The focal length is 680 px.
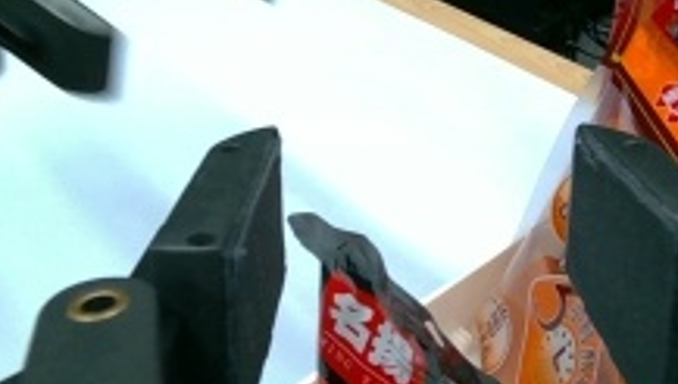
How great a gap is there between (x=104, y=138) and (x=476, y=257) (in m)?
0.27

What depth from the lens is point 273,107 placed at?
0.51 metres

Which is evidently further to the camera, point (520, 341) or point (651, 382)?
point (520, 341)

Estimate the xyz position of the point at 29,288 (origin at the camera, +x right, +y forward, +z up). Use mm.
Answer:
(-168, 382, -52)

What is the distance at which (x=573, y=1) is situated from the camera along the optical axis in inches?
75.63

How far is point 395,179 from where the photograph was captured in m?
0.45

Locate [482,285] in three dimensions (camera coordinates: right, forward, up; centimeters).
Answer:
(7.0, 33.0, -4.5)

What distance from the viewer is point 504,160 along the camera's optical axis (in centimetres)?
46.8

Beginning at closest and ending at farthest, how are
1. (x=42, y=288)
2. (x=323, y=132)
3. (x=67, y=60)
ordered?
(x=67, y=60) < (x=42, y=288) < (x=323, y=132)

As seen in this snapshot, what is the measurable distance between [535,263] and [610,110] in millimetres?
69

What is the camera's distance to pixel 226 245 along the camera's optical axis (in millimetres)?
73

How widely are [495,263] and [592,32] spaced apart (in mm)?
1873

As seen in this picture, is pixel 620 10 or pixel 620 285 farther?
pixel 620 10

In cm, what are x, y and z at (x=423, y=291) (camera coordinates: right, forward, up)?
(4.7, 38.0, -5.5)

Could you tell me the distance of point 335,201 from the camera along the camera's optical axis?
43.5 centimetres

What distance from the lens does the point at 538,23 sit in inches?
70.87

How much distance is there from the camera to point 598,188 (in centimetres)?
9.2

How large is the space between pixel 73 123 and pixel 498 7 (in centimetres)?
152.0

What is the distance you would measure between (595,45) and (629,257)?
6.686ft

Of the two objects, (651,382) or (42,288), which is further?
(42,288)

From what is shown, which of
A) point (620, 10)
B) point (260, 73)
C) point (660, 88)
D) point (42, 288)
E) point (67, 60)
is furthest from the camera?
point (260, 73)

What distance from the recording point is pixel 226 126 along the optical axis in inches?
19.54

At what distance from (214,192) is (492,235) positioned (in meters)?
0.35
